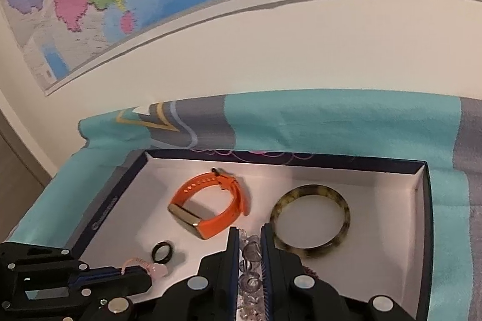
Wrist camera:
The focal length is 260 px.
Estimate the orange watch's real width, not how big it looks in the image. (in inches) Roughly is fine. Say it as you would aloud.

two inches

